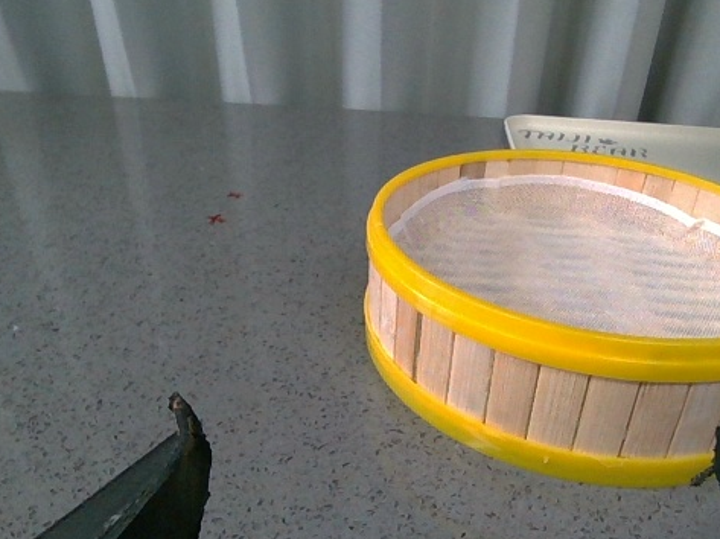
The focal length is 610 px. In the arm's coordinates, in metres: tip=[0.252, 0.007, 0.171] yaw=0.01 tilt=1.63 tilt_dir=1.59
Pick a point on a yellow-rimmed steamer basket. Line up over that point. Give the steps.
Yellow-rimmed steamer basket: at (602, 344)
Going straight down, the gripper lands: below the image
Error right in the image: about 0.060 m
Error up in the image: about 0.098 m
Image right, in the arm's axes = (cos(yaw), sin(yaw)) = (cos(0.01), sin(0.01)) = (1.000, 0.010)
Image up, in the arm's axes = (-sin(yaw), cos(yaw)) = (-0.010, 1.000)
Move = error right * image right + error up * image up = 0.060 * (1.000, 0.010) + 0.098 * (-0.010, 1.000) = (0.059, 0.099) m
Target = tip + move = (0.252, 0.007) + (0.059, 0.099) = (0.311, 0.106) m
Distance to move = sqrt(0.059^2 + 0.099^2) = 0.115 m
Lined up before moving (within 0.02 m)? 0.115 >= 0.02, so no
